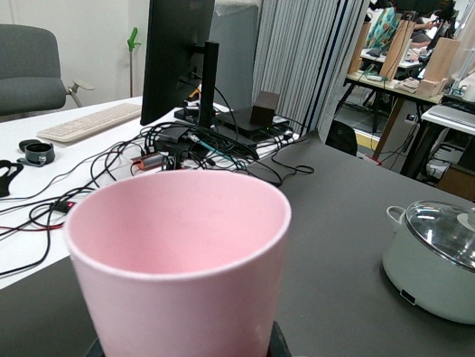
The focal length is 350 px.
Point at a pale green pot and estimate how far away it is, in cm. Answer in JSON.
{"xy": [452, 262], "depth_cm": 59.7}
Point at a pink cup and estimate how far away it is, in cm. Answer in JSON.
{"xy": [181, 288], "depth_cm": 8.1}
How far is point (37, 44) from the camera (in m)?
1.86
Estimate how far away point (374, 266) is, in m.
0.78
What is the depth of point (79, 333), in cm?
54.4
